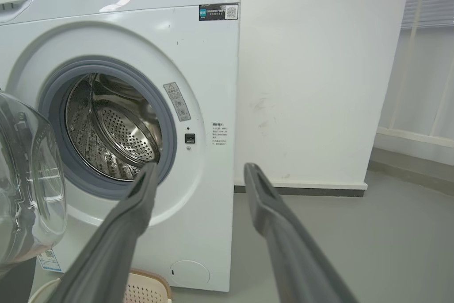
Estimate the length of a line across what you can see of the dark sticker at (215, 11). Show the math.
Real span ~ 6.8 cm
Edge pixels: (198, 12), (238, 11)
Span in the image = sqrt((238 - 198)**2 + (12 - 11)**2) = 40 px
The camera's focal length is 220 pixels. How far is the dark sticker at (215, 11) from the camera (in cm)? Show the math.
Distance = focal length * real span / span in the image = 220 * 6.8 / 40 = 37.4 cm
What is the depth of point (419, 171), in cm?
119.7
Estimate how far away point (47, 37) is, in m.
0.449
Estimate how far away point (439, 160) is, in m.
1.210
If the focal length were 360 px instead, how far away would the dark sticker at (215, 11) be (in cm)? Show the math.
Distance = focal length * real span / span in the image = 360 * 6.8 / 40 = 61.2 cm
